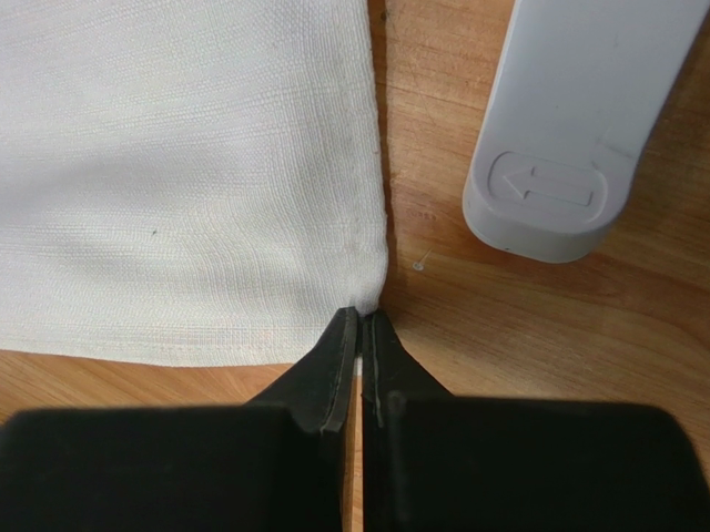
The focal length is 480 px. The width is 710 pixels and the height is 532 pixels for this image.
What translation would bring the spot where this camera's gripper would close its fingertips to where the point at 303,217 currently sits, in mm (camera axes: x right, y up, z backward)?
(-16, 31, 8)

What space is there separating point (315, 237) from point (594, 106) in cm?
8.4

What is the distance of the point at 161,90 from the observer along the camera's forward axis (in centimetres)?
14.3

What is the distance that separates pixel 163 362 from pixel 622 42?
194 mm

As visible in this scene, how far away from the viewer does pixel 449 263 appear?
132mm

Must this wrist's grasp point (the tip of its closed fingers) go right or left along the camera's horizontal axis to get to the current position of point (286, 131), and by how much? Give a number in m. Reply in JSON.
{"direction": "left", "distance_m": 0.019}

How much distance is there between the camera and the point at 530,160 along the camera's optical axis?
0.289ft

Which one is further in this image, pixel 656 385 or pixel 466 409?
pixel 656 385

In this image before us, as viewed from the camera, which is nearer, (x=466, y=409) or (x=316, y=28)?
(x=466, y=409)

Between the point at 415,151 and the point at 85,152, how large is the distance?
0.12 meters

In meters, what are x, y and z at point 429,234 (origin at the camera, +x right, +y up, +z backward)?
(0.021, 0.009, -0.130)

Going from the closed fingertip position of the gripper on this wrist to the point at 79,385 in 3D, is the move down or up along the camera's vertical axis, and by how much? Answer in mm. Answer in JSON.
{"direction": "down", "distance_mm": 48}

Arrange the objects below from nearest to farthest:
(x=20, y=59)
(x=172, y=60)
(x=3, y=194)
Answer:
(x=172, y=60)
(x=20, y=59)
(x=3, y=194)

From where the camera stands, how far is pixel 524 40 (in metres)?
0.08

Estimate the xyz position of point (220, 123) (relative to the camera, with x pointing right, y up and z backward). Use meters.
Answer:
(-0.039, 0.042, -0.139)

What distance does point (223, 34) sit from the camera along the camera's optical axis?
0.13 metres

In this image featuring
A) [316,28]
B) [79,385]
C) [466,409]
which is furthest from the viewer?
[79,385]

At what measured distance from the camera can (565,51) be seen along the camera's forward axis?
80 millimetres

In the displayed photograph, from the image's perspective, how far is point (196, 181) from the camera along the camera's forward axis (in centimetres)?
15.2

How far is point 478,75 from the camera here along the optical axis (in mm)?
106

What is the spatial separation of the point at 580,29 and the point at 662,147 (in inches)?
1.45

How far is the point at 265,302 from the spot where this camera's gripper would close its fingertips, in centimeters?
3.4

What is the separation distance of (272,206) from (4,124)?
0.12 metres

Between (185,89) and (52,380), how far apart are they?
213mm

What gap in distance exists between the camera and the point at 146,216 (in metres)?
0.17

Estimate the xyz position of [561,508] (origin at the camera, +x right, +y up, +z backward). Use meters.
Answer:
(0.013, -0.015, -0.030)

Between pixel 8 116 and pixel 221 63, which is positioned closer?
pixel 221 63
